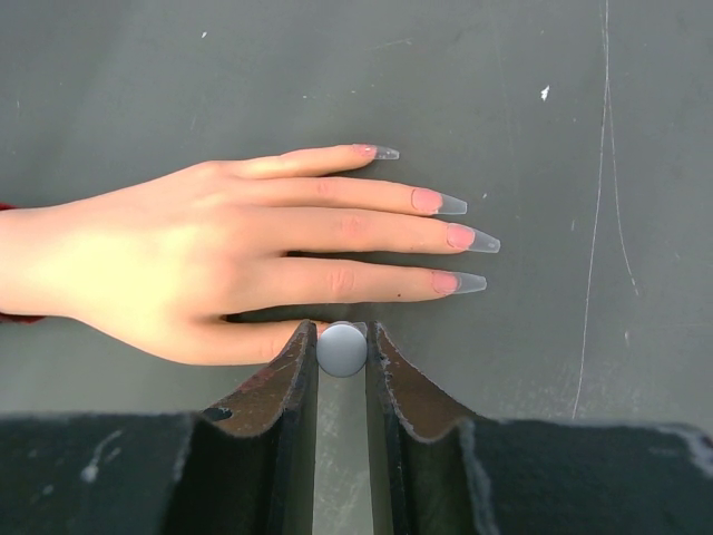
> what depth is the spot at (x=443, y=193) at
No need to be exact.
19 centimeters
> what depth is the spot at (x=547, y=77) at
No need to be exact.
19 centimeters
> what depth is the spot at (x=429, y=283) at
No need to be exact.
17 centimeters
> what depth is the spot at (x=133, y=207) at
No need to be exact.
18 centimeters
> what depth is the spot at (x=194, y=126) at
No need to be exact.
21 centimeters
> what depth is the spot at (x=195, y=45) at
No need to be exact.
22 centimeters
